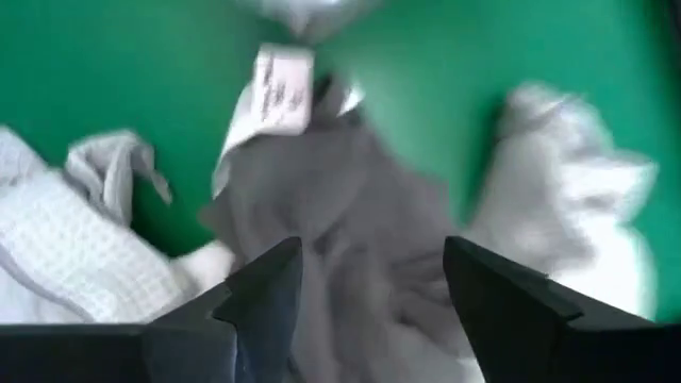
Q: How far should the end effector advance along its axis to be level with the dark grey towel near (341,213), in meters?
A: 0.097 meters
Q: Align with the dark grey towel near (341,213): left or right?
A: left
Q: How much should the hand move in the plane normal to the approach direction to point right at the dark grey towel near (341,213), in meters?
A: 0.013 meters to the left; 0.030 meters down
